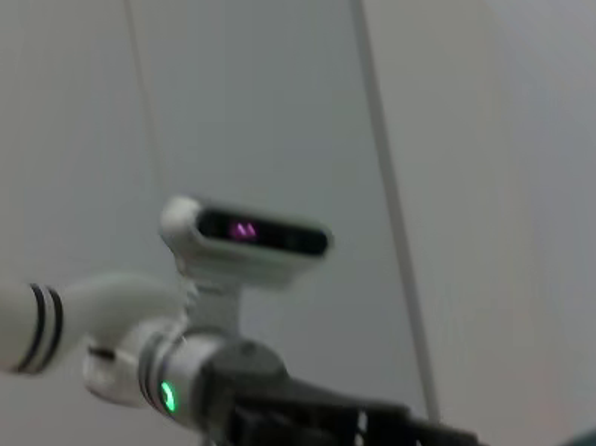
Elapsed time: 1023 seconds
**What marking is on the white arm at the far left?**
Two dark bands

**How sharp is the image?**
Blurry and soft

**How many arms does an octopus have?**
An octopus has eight arms.

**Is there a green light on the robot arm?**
Yes, a green light is glowing on the arm.

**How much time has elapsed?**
The elapsed time is 1023 seconds.

**Distance, the spot at <18, 109> to the pale panelled wall at <525, 124> in cm? Tell me briefly.**
Best guess: 85 centimeters.

